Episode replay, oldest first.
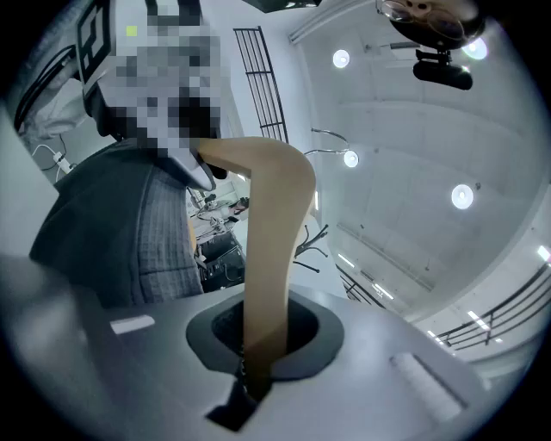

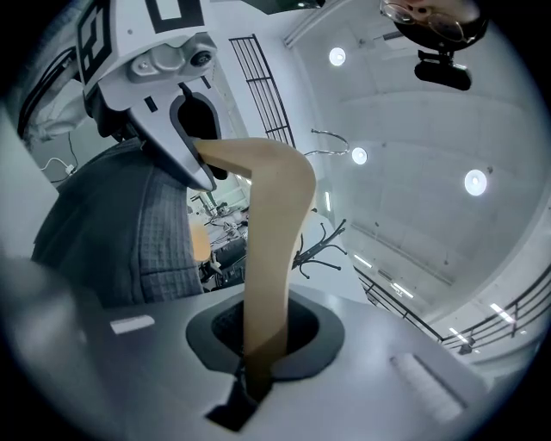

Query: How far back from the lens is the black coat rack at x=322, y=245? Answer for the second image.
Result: around 2.9 feet
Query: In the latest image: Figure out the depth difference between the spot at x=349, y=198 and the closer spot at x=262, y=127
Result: around 4.4 feet
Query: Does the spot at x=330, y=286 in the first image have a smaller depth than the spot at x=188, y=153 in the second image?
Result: nope
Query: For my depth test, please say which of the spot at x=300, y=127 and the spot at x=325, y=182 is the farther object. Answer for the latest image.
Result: the spot at x=325, y=182
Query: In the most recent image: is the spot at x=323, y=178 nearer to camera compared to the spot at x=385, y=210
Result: nope
